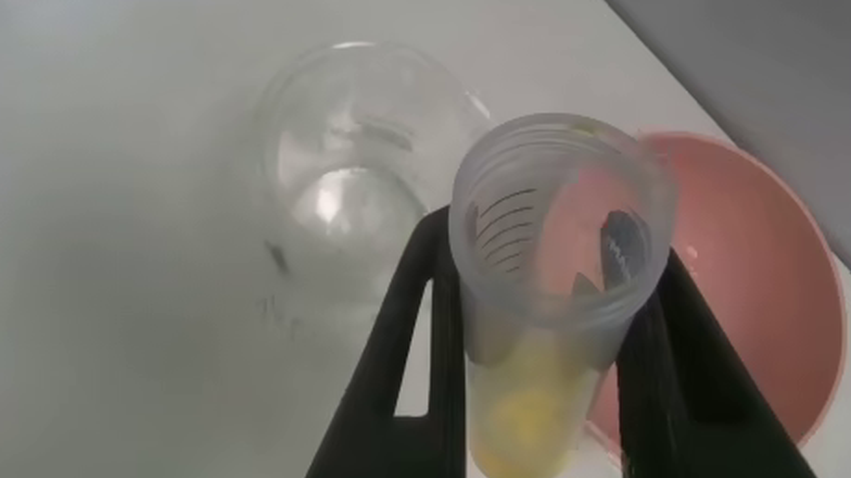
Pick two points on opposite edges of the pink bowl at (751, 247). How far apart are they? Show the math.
Actual size ≈ 13.1 cm
Edge pixels: (683, 133), (835, 386)
Size in the image = sqrt((835 - 683)^2 + (386 - 133)^2) = 295 px
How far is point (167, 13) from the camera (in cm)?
29.7
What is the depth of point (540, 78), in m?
0.347
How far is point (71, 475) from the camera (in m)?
0.240
